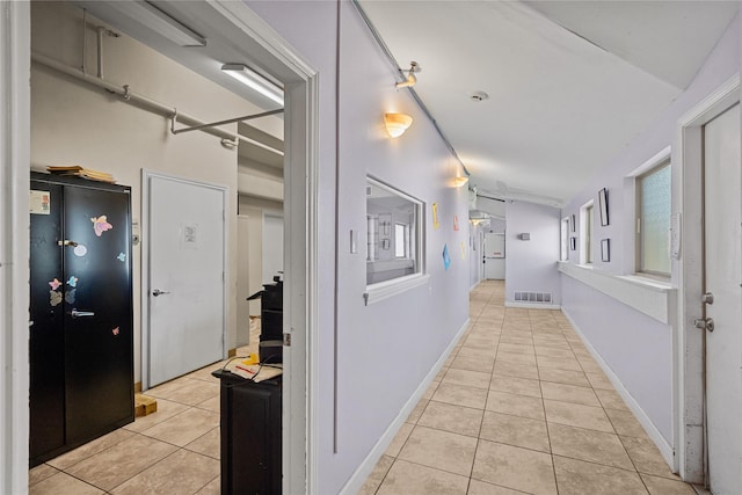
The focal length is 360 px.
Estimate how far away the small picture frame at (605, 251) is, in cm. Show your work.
Opposite edges: (605, 238), (605, 262)
True size ≈ 25.1 cm
Size in the image = 262 - 238 = 24 px
Depth = focal length * true size / size in the image = 360 * 25.1 / 24 = 376.5 cm
